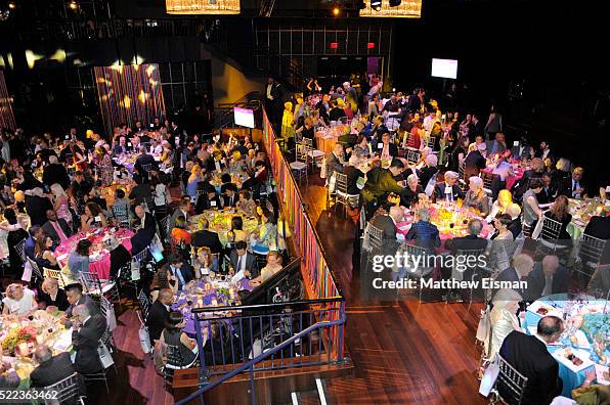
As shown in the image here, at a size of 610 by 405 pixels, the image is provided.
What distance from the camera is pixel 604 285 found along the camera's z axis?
237 inches

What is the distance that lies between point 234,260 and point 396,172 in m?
3.44

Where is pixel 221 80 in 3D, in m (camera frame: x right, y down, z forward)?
(-3.46, -5.07, 19.48)

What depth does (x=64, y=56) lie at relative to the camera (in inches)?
609

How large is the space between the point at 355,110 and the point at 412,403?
12.4m

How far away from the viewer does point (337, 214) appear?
9346 millimetres

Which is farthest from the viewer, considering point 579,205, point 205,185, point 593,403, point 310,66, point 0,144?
point 310,66

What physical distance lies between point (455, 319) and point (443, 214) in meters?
1.82

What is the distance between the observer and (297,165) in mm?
11333

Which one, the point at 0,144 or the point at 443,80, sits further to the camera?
the point at 443,80

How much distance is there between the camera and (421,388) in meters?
5.04

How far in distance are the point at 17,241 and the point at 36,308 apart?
233cm

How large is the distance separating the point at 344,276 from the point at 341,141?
16.8 ft

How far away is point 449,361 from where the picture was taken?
214 inches

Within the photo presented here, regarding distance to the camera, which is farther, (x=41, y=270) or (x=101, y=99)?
(x=101, y=99)

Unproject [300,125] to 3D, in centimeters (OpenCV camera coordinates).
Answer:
(-13, -215, 1309)

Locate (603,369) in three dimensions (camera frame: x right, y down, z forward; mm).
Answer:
(2737, 1535, 4323)

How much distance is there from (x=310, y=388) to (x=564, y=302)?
2968 millimetres

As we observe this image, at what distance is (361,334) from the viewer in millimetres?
5851

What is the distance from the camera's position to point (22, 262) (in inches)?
319

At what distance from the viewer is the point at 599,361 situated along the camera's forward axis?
4.43 meters

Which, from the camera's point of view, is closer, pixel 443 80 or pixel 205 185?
pixel 205 185

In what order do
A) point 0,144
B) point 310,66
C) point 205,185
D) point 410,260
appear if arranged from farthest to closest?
point 310,66 > point 0,144 > point 205,185 > point 410,260
